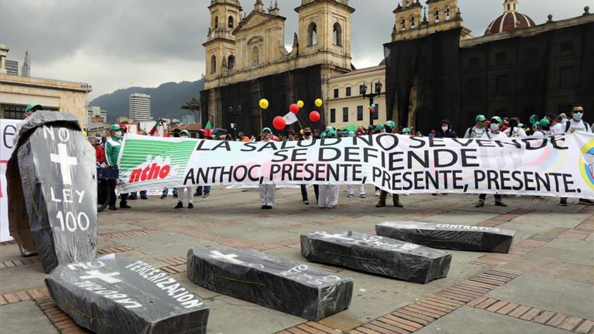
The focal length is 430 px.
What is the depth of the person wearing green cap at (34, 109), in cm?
660.5
